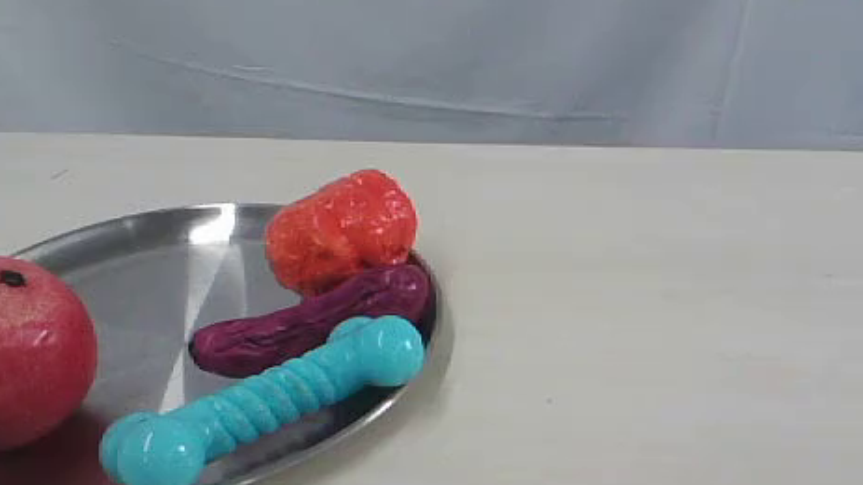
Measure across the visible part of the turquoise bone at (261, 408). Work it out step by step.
Physical size ~ 13.8 cm
Opposite edges: (110, 474), (421, 339)
Size in the image = sqrt((421 - 110)**2 + (474 - 339)**2) = 339 px
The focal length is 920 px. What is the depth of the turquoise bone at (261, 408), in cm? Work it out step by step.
Depth = focal length * physical size / size in the image = 920 * 13.8 / 339 = 37.5 cm
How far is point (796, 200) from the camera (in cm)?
59.9
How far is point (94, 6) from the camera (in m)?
0.906
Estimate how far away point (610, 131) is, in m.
0.962
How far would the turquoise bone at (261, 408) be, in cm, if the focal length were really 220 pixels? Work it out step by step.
Depth = focal length * physical size / size in the image = 220 * 13.8 / 339 = 9.0 cm
